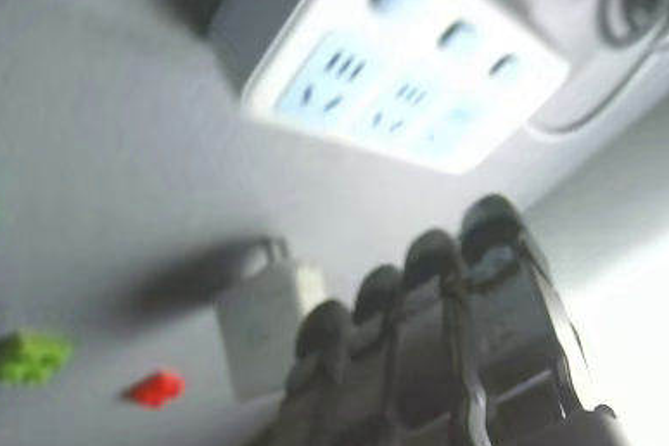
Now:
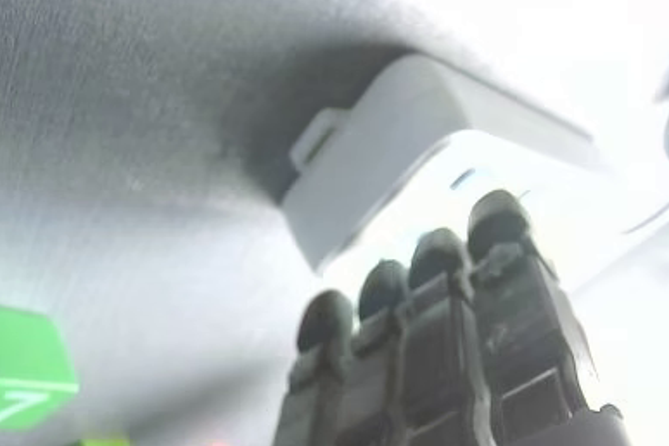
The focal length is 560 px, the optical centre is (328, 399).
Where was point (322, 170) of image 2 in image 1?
out of view
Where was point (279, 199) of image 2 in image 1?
[204, 28]
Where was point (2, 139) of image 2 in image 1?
out of view
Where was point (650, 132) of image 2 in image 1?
[583, 14]
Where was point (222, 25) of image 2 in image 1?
out of view
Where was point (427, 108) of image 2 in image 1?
out of view
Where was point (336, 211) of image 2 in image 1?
[255, 27]
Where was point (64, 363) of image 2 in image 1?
out of view
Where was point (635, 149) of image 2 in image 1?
[569, 35]
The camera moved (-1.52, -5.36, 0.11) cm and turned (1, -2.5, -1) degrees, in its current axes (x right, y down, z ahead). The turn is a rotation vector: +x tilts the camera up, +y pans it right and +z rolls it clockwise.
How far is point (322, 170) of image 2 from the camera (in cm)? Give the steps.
Same point in image 1: out of view, so can't triangulate
Estimated depth: about 17.5 cm
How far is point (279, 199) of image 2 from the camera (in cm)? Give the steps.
Same point in image 1: (204, 28)
Lens distortion: small
Corrected for the turn = (204, 28) rotated by (-1, 2.5, 1) degrees = (237, 43)
Shift in y = 43 - 199 = -156 px
Pixels from centre = 43 - 399 = -356 px
Depth = (focal length * move down - pixels from centre * move ahead) / shift = (560 * (-5.36) - (-356) * 0.11) / (-156) = (-3001.6 - (-39.16)) / (-156) = -2962.44 / (-156) = 19.0 cm
